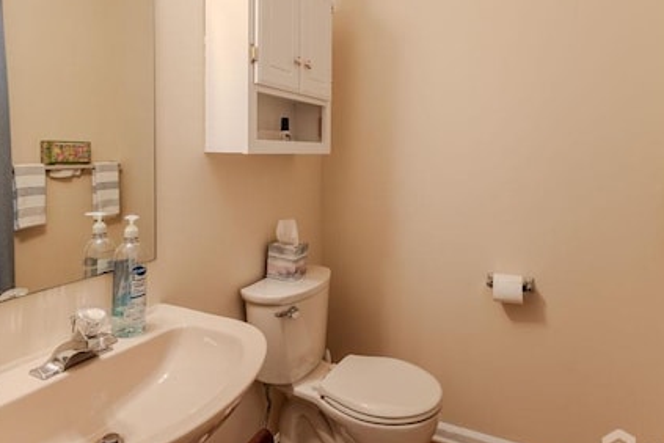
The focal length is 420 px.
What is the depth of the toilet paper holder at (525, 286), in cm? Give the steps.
Edges: (485, 279), (536, 286)
True size ≈ 20.7 cm
Size in the image = √((536 − 485)² + (286 − 279)²) = 51 px
Distance from the camera = focal length × true size / size in the image = 420 × 20.7 / 51 = 170.5 cm
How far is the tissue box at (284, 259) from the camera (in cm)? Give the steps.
Edges: (265, 259), (307, 259)
True size ≈ 16.3 cm
Size in the image = 307 − 265 = 42 px
Distance from the camera = focal length × true size / size in the image = 420 × 16.3 / 42 = 163.0 cm
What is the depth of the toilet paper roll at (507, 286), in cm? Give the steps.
Edges: (491, 288), (523, 288)
True size ≈ 12.7 cm
Size in the image = 523 − 491 = 32 px
Distance from the camera = focal length × true size / size in the image = 420 × 12.7 / 32 = 166.7 cm
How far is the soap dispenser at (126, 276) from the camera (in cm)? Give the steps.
Edges: (129, 215), (129, 337)
True size ≈ 30.4 cm
Size in the image = 337 − 215 = 122 px
Distance from the camera = focal length × true size / size in the image = 420 × 30.4 / 122 = 104.7 cm
